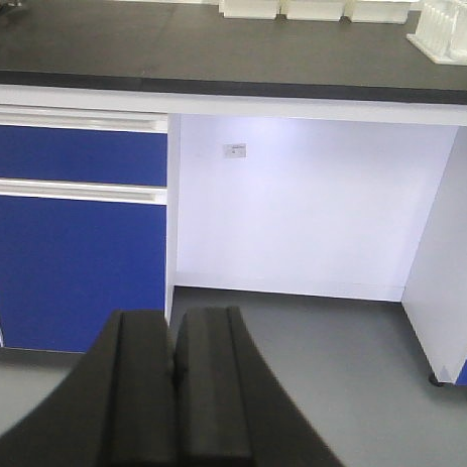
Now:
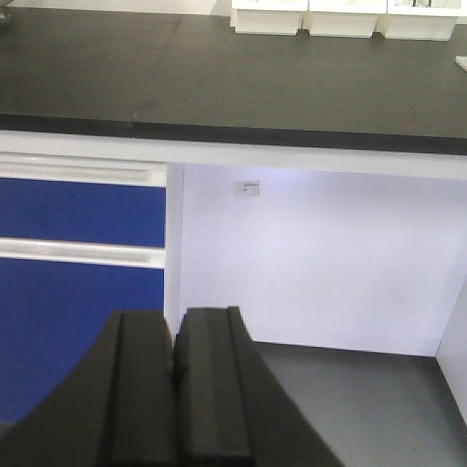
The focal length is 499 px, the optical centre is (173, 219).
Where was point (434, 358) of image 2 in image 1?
[400, 303]
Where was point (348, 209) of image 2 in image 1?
[321, 166]
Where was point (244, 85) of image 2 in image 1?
[229, 53]
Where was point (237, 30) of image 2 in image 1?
[225, 15]
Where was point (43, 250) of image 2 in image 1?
[66, 191]
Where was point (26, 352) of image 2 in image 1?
[49, 283]
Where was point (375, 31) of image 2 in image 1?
[343, 15]
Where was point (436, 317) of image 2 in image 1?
[400, 263]
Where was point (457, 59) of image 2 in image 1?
[407, 35]
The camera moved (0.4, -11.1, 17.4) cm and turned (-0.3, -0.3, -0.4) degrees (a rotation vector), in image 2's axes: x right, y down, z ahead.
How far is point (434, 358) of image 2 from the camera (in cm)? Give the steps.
Same point in image 1: (400, 303)
Lens distortion: small
Corrected for the turn = (400, 303) rotated by (0.3, 0.3, 0.4) degrees = (402, 302)
Shift in y = 302 - 358 = -56 px
Pixels from centre = 302 - 219 = 83 px
Depth = (focal length · move down - pixels from centre · move ahead) / shift = (499 · (-11.1) - 83 · 17.4) / (-56) = (-5538.9 - 1444.2) / (-56) = -6983.1 / (-56) = 124.7 cm
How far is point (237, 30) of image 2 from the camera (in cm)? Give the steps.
Same point in image 1: (225, 15)
Lens distortion: small
Corrected for the turn = (225, 15) rotated by (0.3, 0.3, 0.4) degrees = (229, 12)
Shift in y = 12 - 30 = -18 px
Pixels from centre = 12 - 219 = -207 px
Depth = (focal length · move down - pixels from centre · move ahead) / shift = (499 · (-11.1) - (-207) · 17.4) / (-18) = (-5538.9 - (-3601.8)) / (-18) = -1937.1 / (-18) = 107.6 cm
